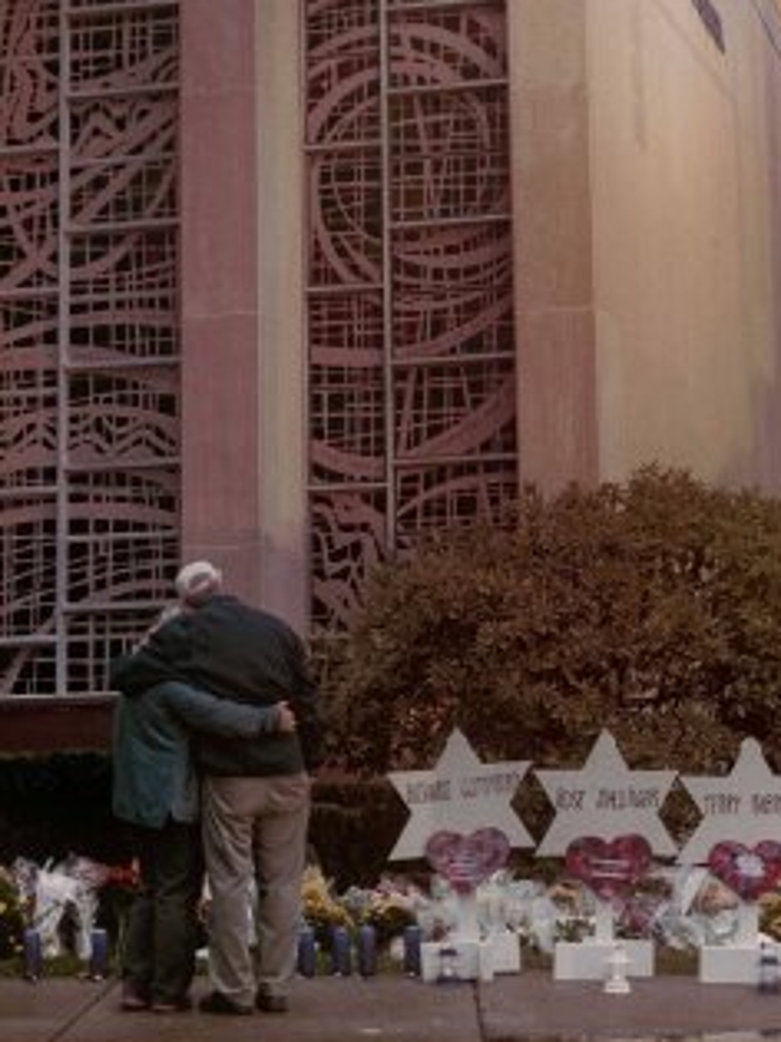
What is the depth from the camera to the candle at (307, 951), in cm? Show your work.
Edges: (309, 925), (307, 978)
Actual size across the view ~ 24.4 cm
Size in the image = sqrt((309 - 307)**2 + (978 - 925)**2) = 53 px
Focal length ~ 2410 px
Distance = focal length * actual size / size in the image = 2410 * 24.4 / 53 = 1109.5 cm
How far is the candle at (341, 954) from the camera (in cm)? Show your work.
Edges: (341, 925), (341, 976)
Actual size across the view ~ 23.6 cm
Size in the image = 976 - 925 = 51 px
Distance = focal length * actual size / size in the image = 2410 * 23.6 / 51 = 1115.2 cm
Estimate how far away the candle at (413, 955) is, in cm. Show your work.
Edges: (412, 925), (412, 977)
Actual size across the view ~ 23.7 cm
Size in the image = 977 - 925 = 52 px
Distance = focal length * actual size / size in the image = 2410 * 23.7 / 52 = 1098.4 cm
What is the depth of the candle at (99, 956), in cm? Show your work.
Edges: (99, 926), (97, 980)
Actual size across the view ~ 24.8 cm
Size in the image = sqrt((99 - 97)**2 + (980 - 926)**2) = 54 px
Distance = focal length * actual size / size in the image = 2410 * 24.8 / 54 = 1106.8 cm
